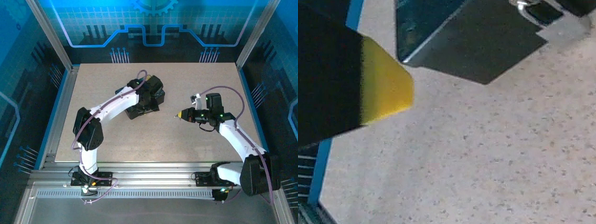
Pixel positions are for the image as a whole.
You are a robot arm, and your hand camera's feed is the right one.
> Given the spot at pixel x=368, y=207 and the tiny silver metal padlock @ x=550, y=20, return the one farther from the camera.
The spot at pixel x=368, y=207 is deeper.
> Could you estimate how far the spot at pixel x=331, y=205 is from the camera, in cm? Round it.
Somewhere near 68 cm.
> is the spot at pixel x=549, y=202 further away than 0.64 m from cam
no
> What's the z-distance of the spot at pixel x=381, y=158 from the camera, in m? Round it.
The camera is 0.55 m from the spot at pixel x=381, y=158.
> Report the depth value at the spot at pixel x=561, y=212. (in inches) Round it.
Somewhere near 11 in.
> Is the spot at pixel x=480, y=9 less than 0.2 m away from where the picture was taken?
no
